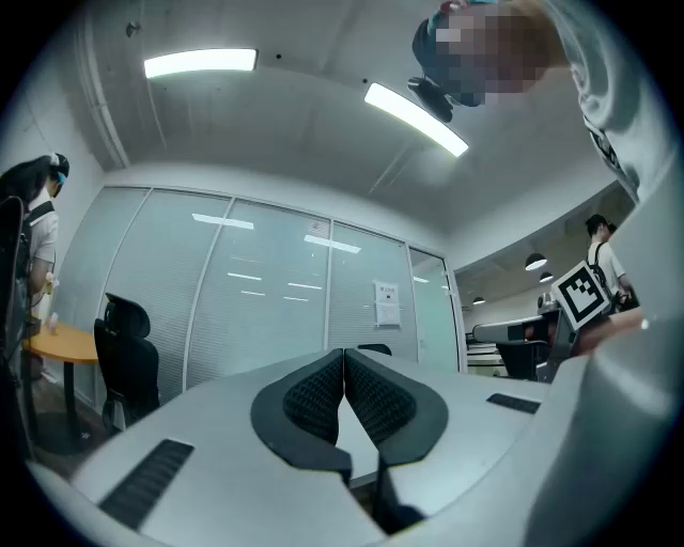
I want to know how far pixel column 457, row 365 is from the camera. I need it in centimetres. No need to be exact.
205 cm
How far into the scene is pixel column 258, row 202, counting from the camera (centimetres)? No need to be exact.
162 cm
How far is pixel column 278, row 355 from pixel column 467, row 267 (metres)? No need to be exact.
3.22 m
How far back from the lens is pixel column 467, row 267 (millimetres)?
2543 mm
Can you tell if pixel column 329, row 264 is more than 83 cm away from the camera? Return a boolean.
true
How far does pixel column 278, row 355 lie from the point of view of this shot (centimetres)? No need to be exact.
123 cm
